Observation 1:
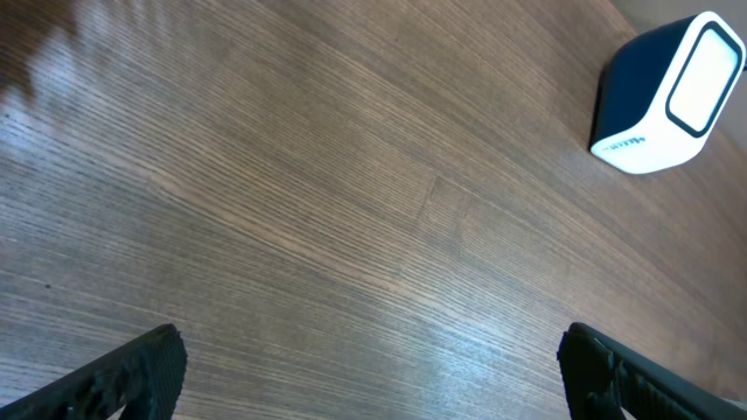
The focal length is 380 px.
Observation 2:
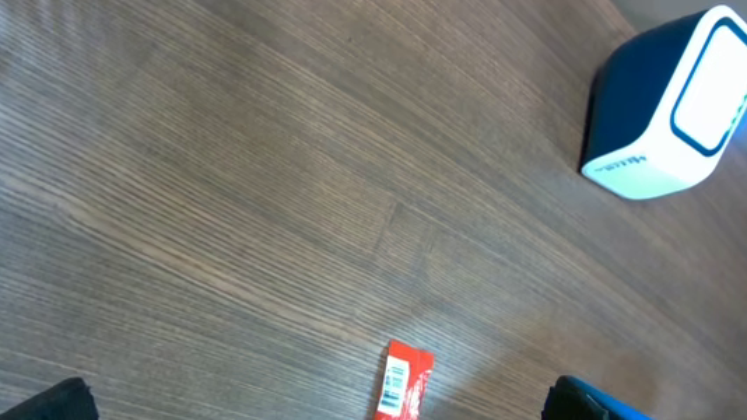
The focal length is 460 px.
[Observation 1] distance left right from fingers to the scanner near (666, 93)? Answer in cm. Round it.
25 to the right
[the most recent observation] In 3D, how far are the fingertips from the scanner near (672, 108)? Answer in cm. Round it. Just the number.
36
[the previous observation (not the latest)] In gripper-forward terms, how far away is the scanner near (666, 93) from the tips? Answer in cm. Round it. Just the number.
26
